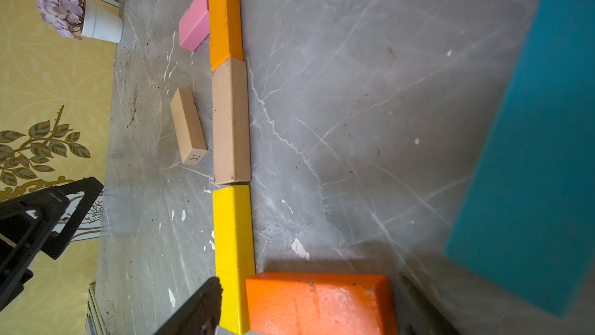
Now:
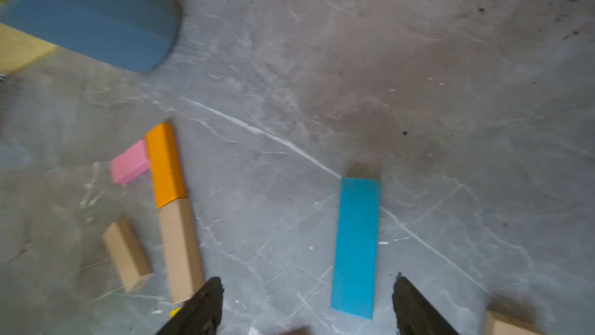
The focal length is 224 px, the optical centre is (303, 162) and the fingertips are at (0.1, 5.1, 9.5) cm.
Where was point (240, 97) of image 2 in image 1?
out of view
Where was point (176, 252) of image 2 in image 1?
[222, 124]
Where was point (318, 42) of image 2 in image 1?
out of view
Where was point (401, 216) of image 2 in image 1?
out of view
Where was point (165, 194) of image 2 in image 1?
[219, 52]
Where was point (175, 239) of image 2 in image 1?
[223, 109]
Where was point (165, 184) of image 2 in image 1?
[219, 39]
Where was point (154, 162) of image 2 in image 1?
[212, 13]
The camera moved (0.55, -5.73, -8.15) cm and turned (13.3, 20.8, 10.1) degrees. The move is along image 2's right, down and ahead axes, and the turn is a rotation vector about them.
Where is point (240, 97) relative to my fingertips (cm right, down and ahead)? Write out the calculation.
Match in image 1: out of view, so can't triangulate
Depth by eye ≈ 24.4 cm
Right of the camera ≈ -6.8 cm
Down from the camera ≈ -6.7 cm
Offset = (right, down, depth) - fingertips = (-6.8, -6.7, 24.4) - (0.1, 5.1, 9.5) = (-6.9, -11.8, 14.9) cm
Between the fingers? no
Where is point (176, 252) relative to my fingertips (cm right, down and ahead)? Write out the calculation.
Match in image 1: (222, 124)
Lens distortion: small
Without the rotation = (222, 124) rotated by (-13.3, -20.8, -10.1) degrees = (109, 201)
Parallax in x = 109 - 176 = -67 px
Pixels from centre = 109 - 303 = -194 px
Depth = (focal length · move right - pixels from centre · move ahead) / parallax = (224 · 0.55 - (-194) · (-8.15)) / (-67) = (123.2 - 1581.1) / (-67) = -1457.9 / (-67) = 21.8 cm
Right of the camera ≈ -12.4 cm
Down from the camera ≈ 8.2 cm
Offset = (right, down, depth) - fingertips = (-12.4, 8.2, 21.8) - (0.1, 5.1, 9.5) = (-12.5, 3.1, 12.3) cm
Between the fingers? no
